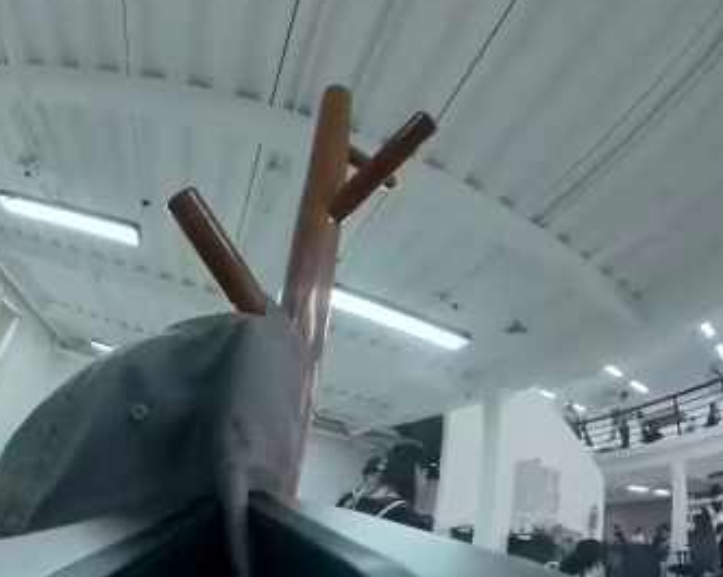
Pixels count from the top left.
(1) delta depth pixel (353, 462) vs pixel (29, 109)?
Solution: 337 cm
(2) How far from the camera would you say pixel (421, 153) is?
Solution: 170 cm
(3) how far away is pixel (499, 458) from pixel (66, 308)
Solution: 565 cm
(4) Given pixel (66, 308) and pixel (495, 305), return the one closer to the camera.
Solution: Pixel (495, 305)
(5) How far back from the lens is pixel (499, 458)?
Solution: 296 cm
